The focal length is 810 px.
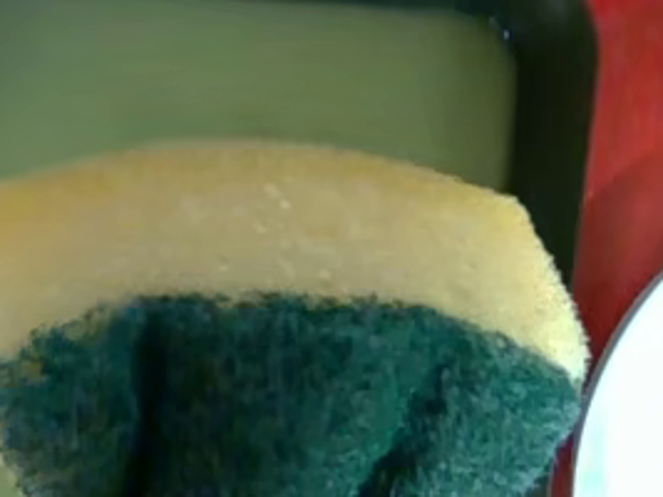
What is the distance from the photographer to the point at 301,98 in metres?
0.236

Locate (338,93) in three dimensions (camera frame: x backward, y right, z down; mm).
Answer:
(-238, 2, -45)

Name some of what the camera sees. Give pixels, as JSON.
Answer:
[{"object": "yellow-and-green sponge", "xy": [244, 351]}]

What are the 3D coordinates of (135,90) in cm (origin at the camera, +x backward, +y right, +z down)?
(-23.0, -5.7, -4.5)

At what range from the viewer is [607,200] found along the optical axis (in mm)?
252

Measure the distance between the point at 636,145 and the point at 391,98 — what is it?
3.00 inches

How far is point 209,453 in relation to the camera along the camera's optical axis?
63 mm

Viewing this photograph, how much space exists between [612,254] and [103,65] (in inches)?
6.37

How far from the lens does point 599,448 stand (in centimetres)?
25.4

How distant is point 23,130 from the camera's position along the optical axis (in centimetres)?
22.6

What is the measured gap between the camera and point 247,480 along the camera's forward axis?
0.208 feet

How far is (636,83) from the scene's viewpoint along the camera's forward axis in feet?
0.820

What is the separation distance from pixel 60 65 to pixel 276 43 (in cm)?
6.2

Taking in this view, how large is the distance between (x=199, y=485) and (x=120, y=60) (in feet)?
0.611

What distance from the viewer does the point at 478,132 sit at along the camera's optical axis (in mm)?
244
